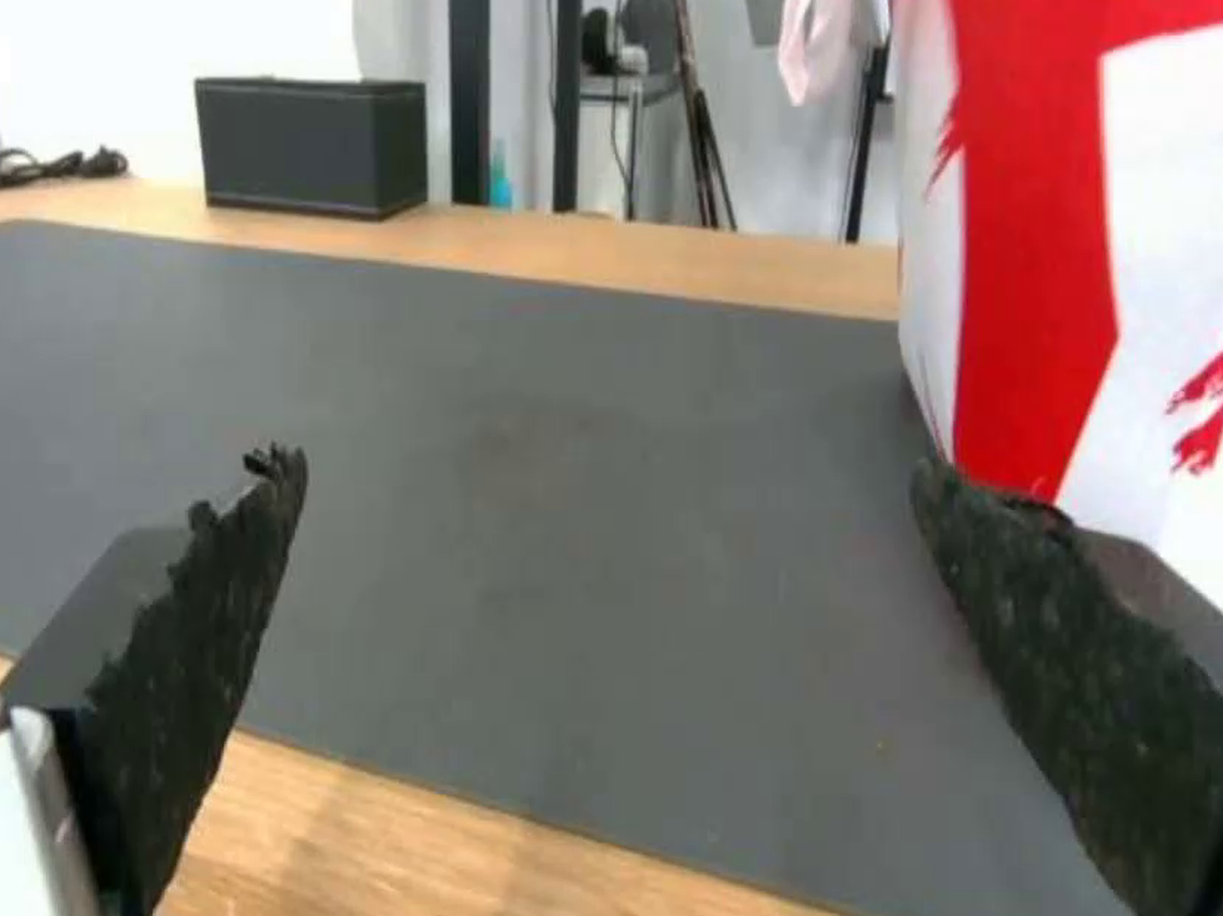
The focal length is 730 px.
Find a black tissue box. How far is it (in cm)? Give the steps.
Pixel: (289, 145)
Endpoints: (202, 146), (426, 151)
Span in pixels = sqrt((426 - 202)^2 + (151 - 146)^2) = 224 px
Physical span ≈ 23.0 cm
Depth = focal length * physical span / span in pixels = 730 * 23.0 / 224 = 75.0 cm
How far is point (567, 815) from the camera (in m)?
0.20
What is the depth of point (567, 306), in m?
0.54
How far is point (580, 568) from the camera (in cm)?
29.0
